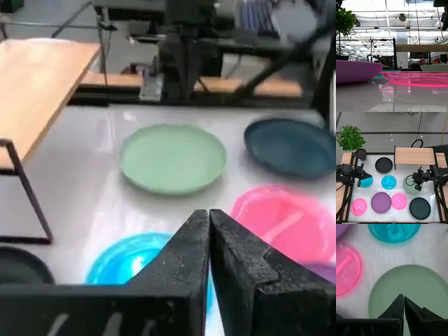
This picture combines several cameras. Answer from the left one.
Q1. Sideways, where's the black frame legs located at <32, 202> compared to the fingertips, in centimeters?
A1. left: 19.1

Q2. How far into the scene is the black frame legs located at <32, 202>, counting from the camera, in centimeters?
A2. 35.8

